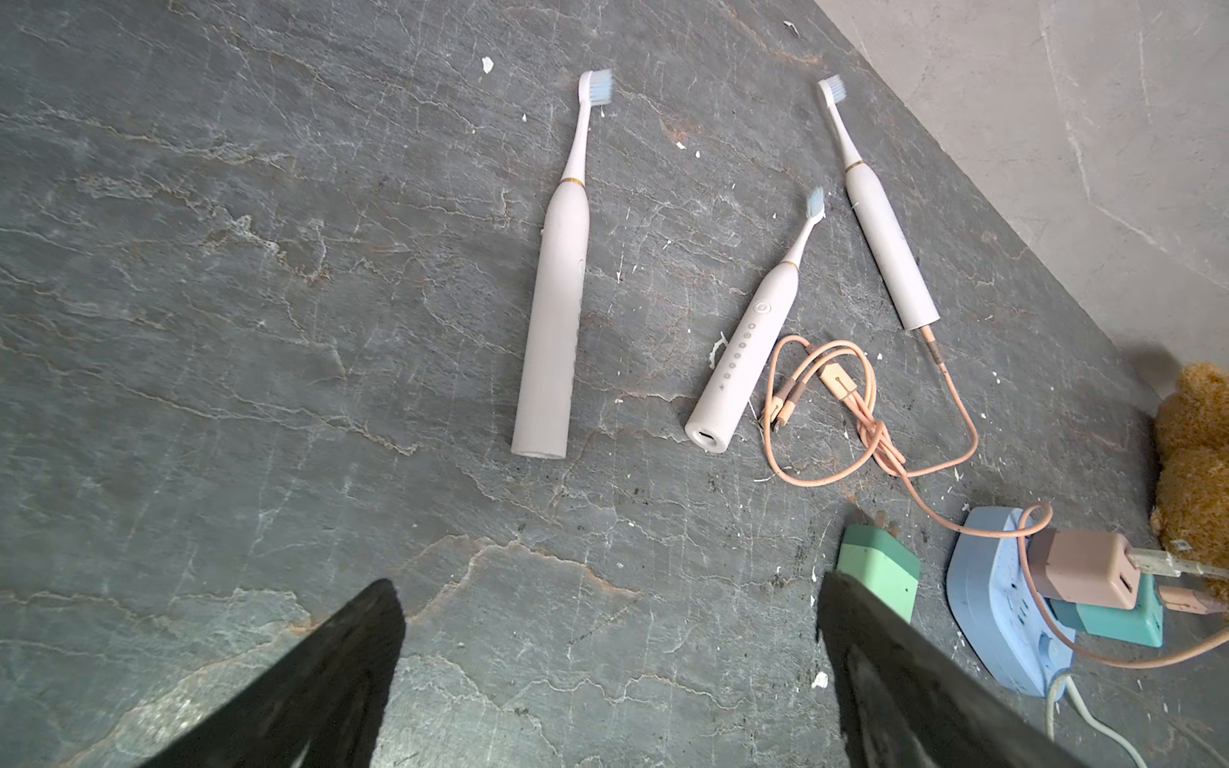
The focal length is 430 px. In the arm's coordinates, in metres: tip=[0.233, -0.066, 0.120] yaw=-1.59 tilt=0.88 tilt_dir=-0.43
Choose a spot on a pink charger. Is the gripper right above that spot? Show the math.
Pink charger: at (1078, 566)
Going straight down, the gripper lands at: (504, 563)
Offset right in the image ~ 0.357 m
Offset up in the image ~ -0.011 m
Image right, in the arm's axes = (cos(yaw), sin(yaw)) = (cos(-1.59), sin(-1.59)) = (-0.019, -1.000)
Image up, in the arm's axes = (-sin(yaw), cos(yaw)) = (1.000, -0.019)
Move = offset right * image right + offset up * image up = 0.357 * (-0.019, -1.000) + (-0.011) * (1.000, -0.019) = (-0.018, -0.357) m
Target = tip + move = (0.233, -0.066) + (-0.018, -0.357) = (0.215, -0.423) m
Length of the move = sqrt((-0.018)**2 + (-0.357)**2) = 0.357 m
Lined up (within 0.02 m)? 0.357 >= 0.02, so no
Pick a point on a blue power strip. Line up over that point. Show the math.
Blue power strip: at (984, 598)
Going straight down, the gripper lands at: (504, 563)
Offset right in the image ~ 0.314 m
Offset up in the image ~ -0.031 m
Image right, in the arm's axes = (cos(yaw), sin(yaw)) = (cos(-1.59), sin(-1.59)) = (-0.019, -1.000)
Image up, in the arm's axes = (-sin(yaw), cos(yaw)) = (1.000, -0.019)
Move = offset right * image right + offset up * image up = 0.314 * (-0.019, -1.000) + (-0.031) * (1.000, -0.019) = (-0.037, -0.313) m
Target = tip + move = (0.233, -0.066) + (-0.037, -0.313) = (0.196, -0.379) m
Length of the move = sqrt((-0.037)**2 + (-0.313)**2) = 0.315 m
Lined up to begin with (within 0.02 m)? 0.315 >= 0.02, so no
